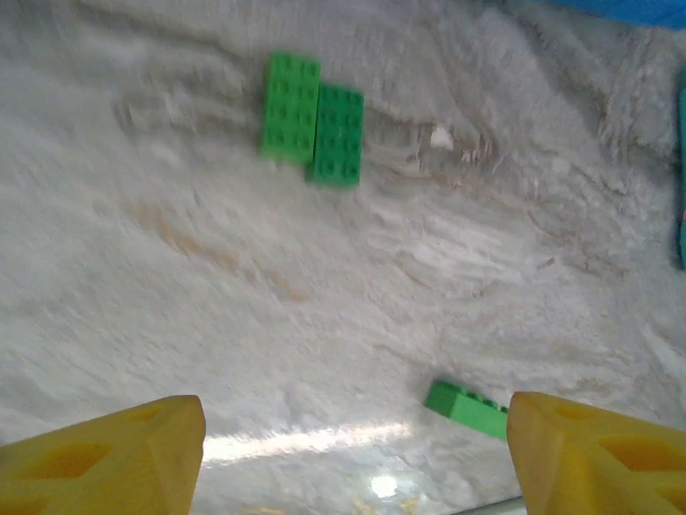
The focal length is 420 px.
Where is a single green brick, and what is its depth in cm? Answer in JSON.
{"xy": [465, 406], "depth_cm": 29.4}
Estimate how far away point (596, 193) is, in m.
0.402
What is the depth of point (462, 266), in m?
0.334
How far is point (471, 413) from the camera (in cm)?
29.6
